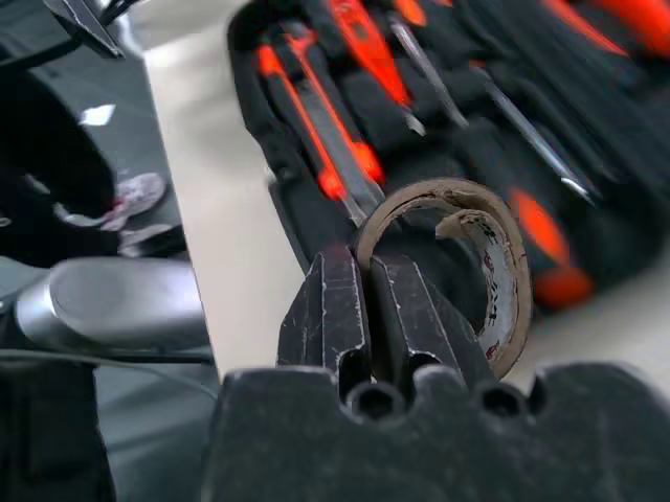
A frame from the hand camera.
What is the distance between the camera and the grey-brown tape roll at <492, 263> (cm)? ~13.1 cm
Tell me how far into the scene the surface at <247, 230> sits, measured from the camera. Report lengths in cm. ~21.9 cm
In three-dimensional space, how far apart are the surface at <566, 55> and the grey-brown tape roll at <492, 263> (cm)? ~13.4 cm
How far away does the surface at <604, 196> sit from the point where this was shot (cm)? ~17.0 cm
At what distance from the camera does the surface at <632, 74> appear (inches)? ~7.4 in
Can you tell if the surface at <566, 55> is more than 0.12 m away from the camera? Yes
